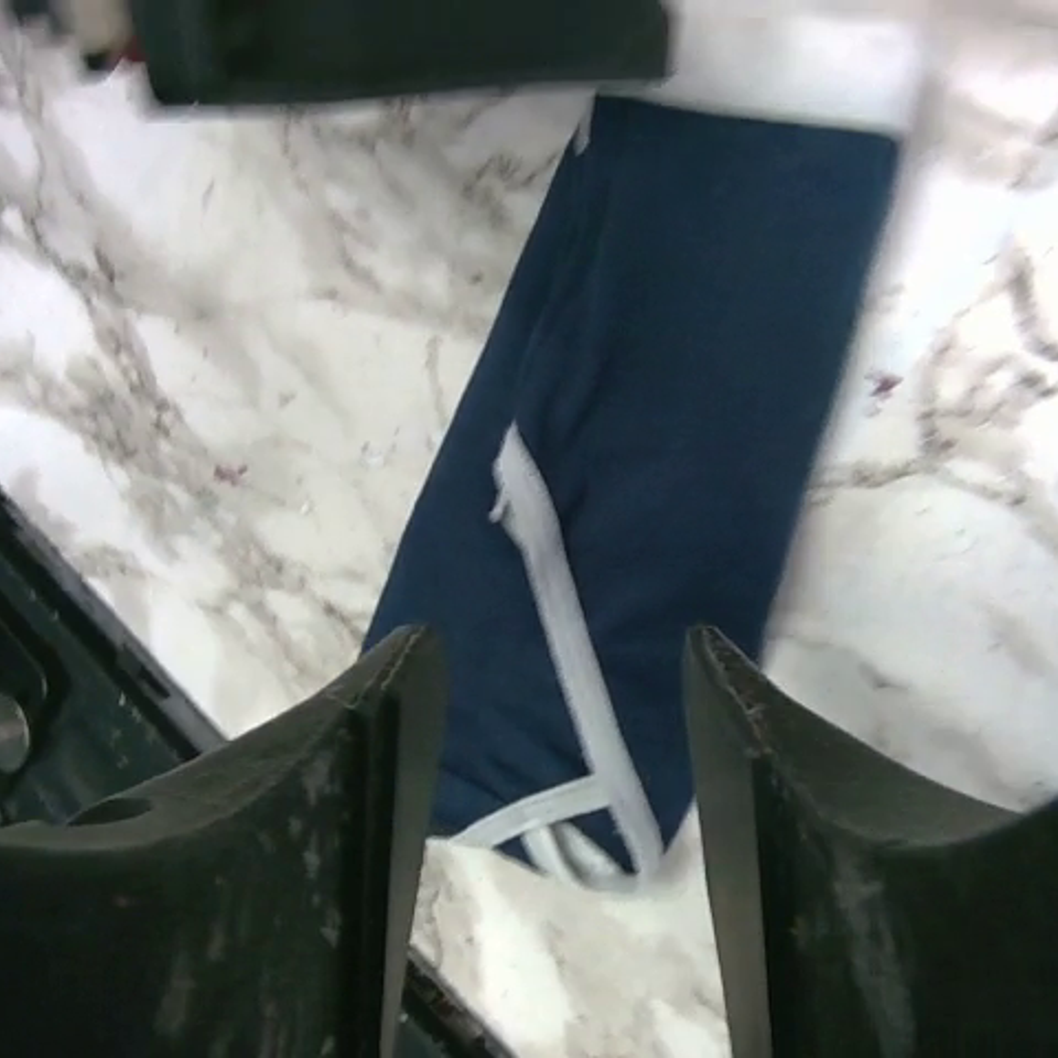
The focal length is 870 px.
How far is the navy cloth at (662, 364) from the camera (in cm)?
21.7
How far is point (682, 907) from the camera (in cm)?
22.3
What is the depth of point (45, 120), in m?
0.298
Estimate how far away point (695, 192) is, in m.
0.199
